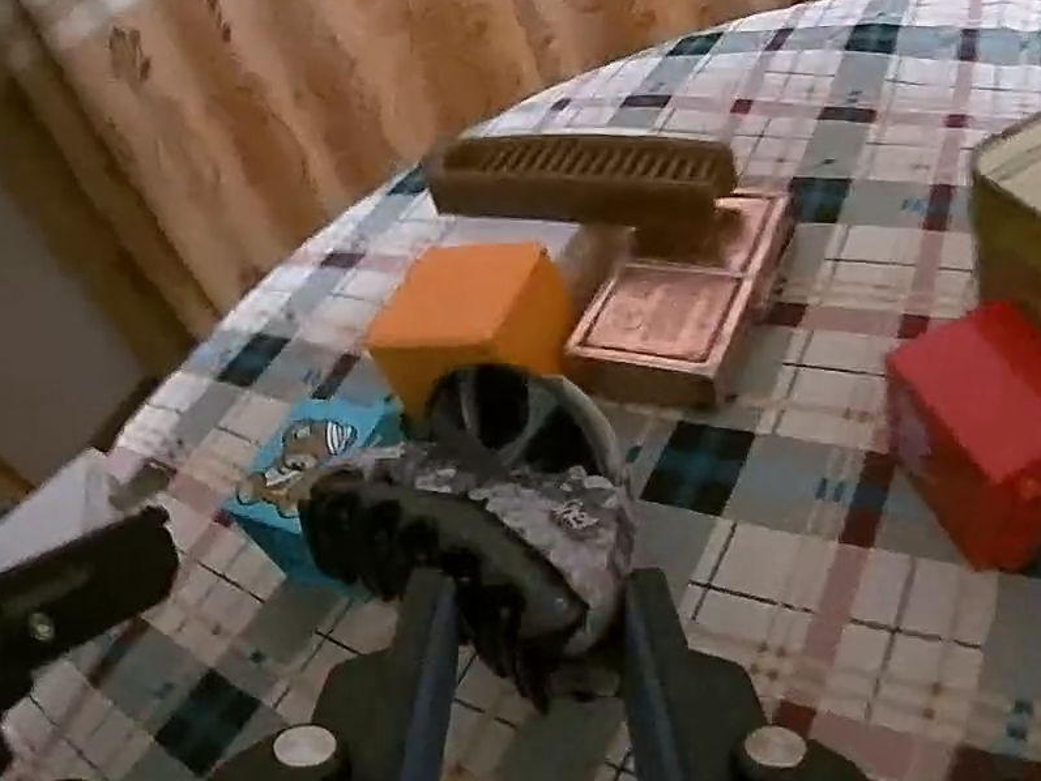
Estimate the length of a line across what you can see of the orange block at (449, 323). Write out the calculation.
True size ≈ 5.3 cm
Edges: (366, 348), (566, 290)
Size in pixels = √((566 - 366)² + (348 - 290)²) = 208 px
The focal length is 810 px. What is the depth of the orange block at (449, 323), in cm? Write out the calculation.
Depth = focal length × true size / size in pixels = 810 × 5.3 / 208 = 20.6 cm
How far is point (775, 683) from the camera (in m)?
0.14
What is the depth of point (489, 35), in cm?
61.0
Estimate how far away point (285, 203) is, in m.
0.89
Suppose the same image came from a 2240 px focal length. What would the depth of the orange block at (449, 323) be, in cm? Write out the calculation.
Depth = focal length × true size / size in pixels = 2240 × 5.3 / 208 = 57.1 cm
